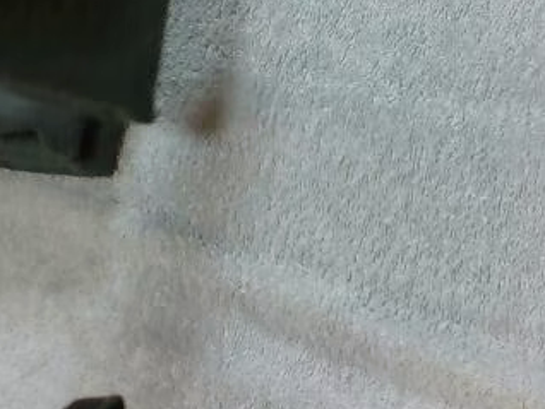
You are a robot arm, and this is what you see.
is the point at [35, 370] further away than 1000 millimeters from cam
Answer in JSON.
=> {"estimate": false}
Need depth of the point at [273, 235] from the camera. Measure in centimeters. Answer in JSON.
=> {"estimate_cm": 50.1}
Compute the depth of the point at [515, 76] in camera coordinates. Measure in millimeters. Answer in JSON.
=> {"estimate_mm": 454}
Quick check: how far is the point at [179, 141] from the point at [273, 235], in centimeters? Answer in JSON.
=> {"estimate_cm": 8.8}
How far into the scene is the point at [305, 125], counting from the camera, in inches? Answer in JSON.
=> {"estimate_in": 20.1}
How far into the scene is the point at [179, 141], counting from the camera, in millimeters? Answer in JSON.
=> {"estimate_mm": 554}
